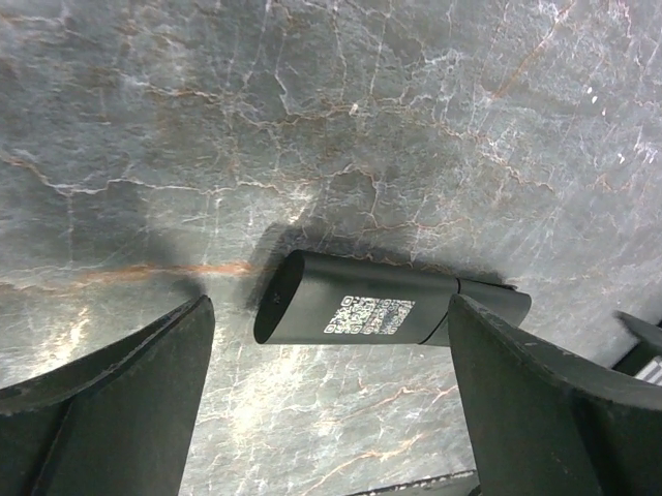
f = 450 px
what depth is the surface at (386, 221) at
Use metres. Looks like 0.173 metres.
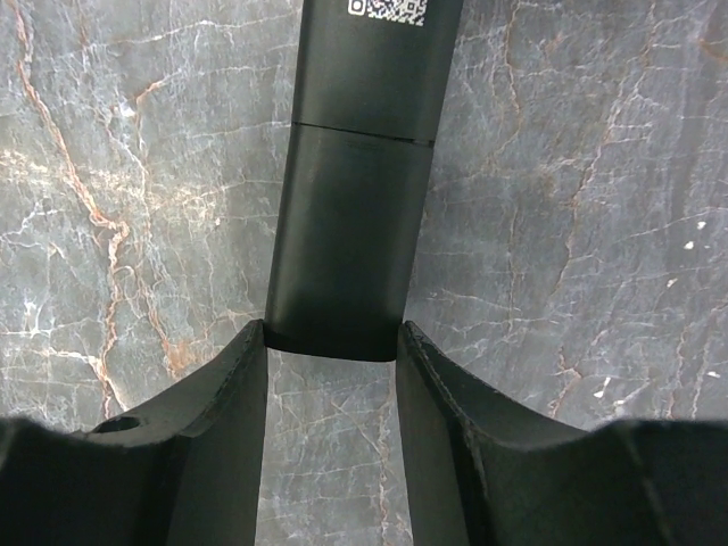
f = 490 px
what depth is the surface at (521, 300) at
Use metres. Looks like 0.168 metres.
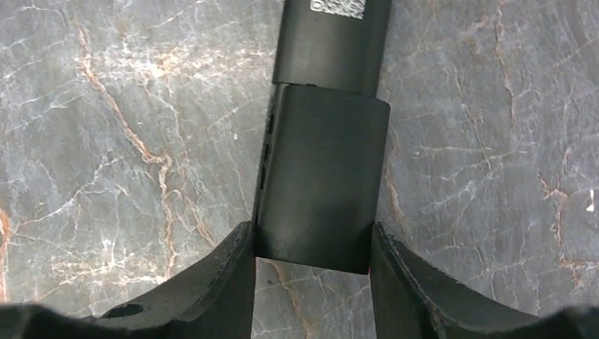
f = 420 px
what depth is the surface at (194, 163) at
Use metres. Looks like 0.168 metres.
